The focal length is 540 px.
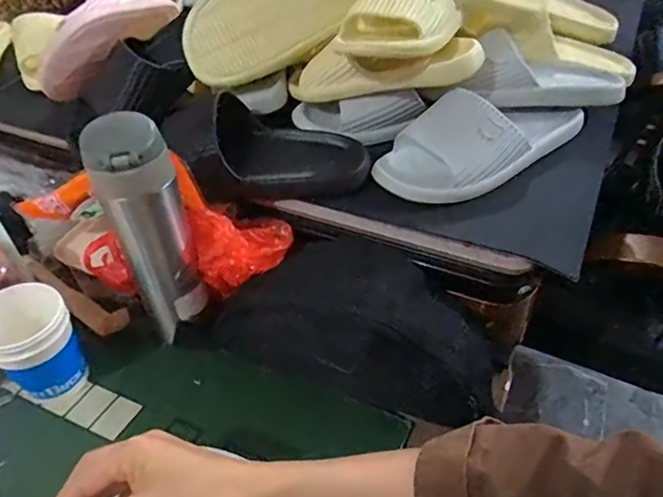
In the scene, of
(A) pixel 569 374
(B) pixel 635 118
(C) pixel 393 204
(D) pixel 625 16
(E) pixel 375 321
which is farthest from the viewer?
(A) pixel 569 374

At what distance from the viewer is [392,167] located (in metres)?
0.590

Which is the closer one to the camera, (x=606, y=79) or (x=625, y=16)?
(x=606, y=79)

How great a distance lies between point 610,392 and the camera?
125.0 centimetres

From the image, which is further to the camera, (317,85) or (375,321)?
(317,85)

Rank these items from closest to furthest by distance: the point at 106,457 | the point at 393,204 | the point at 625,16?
the point at 106,457 < the point at 393,204 < the point at 625,16

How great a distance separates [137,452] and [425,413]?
0.233m

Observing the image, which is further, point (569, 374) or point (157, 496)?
point (569, 374)

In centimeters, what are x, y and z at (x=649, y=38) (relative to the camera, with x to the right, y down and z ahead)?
(65.1, -43.0, 105.7)

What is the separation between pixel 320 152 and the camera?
1.914 ft

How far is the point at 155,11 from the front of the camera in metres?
0.773

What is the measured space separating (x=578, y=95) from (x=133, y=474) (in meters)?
0.604

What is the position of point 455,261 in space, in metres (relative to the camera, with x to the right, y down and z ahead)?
(0.119, 0.013, 0.507)

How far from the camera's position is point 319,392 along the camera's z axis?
49.1 centimetres

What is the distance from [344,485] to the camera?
1.175 ft

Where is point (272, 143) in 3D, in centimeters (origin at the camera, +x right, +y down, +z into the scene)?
(-6.4, -11.6, 60.2)

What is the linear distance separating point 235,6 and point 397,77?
0.666 ft

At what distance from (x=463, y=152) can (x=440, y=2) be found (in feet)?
0.595

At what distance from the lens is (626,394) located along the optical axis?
4.065ft

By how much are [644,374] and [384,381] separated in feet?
2.186

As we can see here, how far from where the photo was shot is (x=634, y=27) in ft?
3.228

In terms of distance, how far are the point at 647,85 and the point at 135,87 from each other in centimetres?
99.4

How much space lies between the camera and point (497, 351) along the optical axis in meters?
0.533
